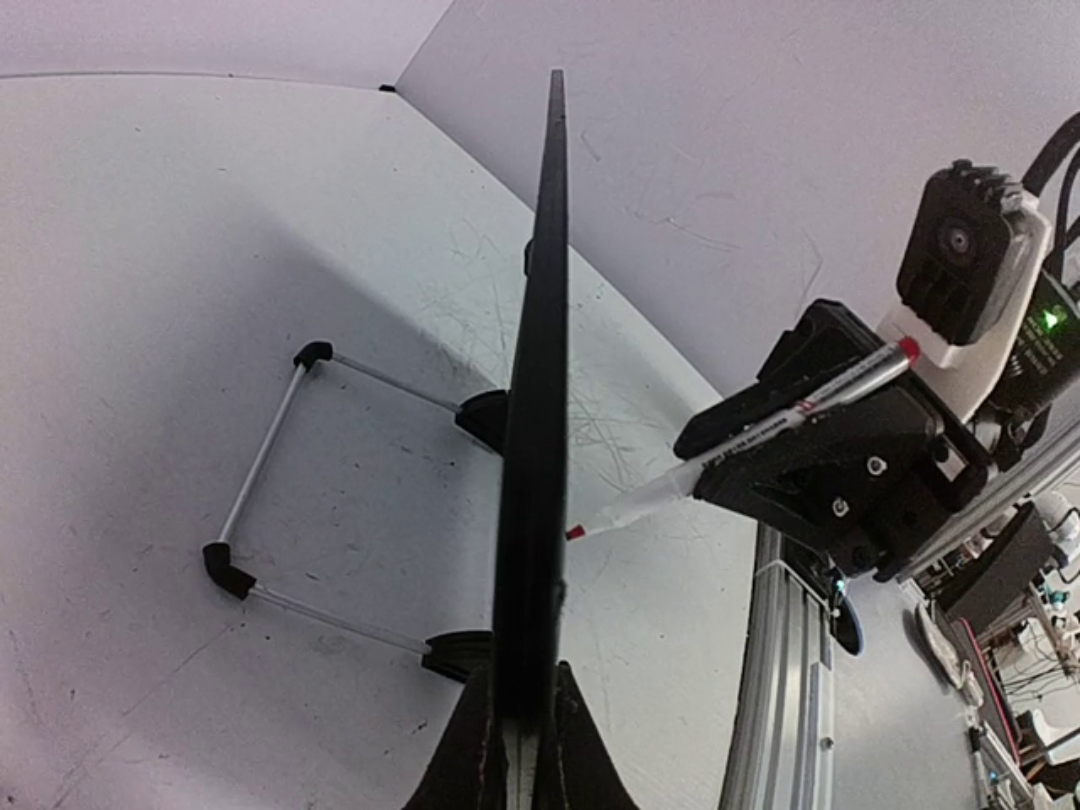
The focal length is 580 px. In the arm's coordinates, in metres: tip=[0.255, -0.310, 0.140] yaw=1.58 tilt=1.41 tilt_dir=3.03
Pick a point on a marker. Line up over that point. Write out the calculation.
Marker: pixel (895, 358)
Spot straight below the gripper: (297, 793)
Offset right in the picture ≈ 0.094 m
Offset up in the picture ≈ 0.093 m
Picture right, in the arm's axes = (cos(yaw), sin(yaw)) = (cos(1.58), sin(1.58)) = (-0.009, 1.000)
Picture up, in the arm's axes = (-sin(yaw), cos(yaw)) = (-1.000, -0.009)
Move = offset right * picture right + offset up * picture up = 0.094 * (-0.009, 1.000) + 0.093 * (-1.000, -0.009) = (-0.094, 0.093) m
New position = tip + move = (0.255, -0.310) + (-0.094, 0.093) = (0.161, -0.217) m
Distance to move = sqrt((-0.094)^2 + 0.093^2) = 0.132 m
Lined up before the move (within 0.02 m)? 0.132 >= 0.02, so no
